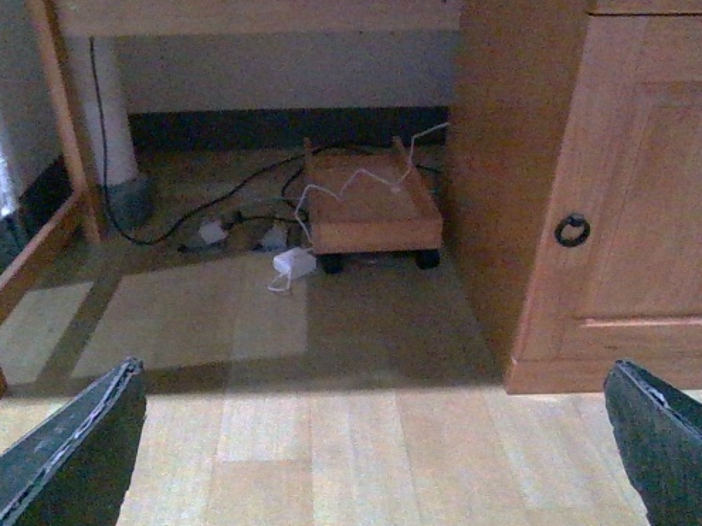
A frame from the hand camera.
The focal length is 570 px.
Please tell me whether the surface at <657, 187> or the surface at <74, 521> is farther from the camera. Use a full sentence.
Seen from the camera, of the surface at <657, 187> and the surface at <74, 521> the further one is the surface at <657, 187>.
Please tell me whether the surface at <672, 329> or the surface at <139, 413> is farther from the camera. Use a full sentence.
Seen from the camera, of the surface at <672, 329> and the surface at <139, 413> the further one is the surface at <672, 329>.
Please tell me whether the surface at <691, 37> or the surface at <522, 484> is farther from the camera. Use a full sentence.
Seen from the camera, of the surface at <691, 37> and the surface at <522, 484> the further one is the surface at <522, 484>.
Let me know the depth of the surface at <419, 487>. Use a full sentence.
The surface at <419, 487> has a depth from the camera of 724 mm.
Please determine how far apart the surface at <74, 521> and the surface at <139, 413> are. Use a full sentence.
The 3D distance between the surface at <74, 521> and the surface at <139, 413> comes to 23 mm.
